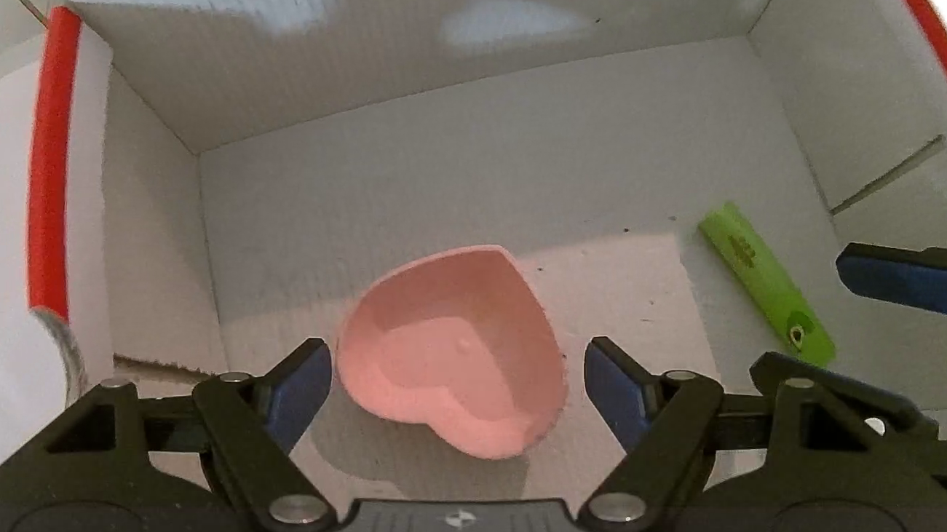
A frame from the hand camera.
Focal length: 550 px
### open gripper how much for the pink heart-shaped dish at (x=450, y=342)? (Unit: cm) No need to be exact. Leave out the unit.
7

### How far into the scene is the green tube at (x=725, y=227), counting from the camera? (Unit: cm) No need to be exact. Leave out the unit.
19

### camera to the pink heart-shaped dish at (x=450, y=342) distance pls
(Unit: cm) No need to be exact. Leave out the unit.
18

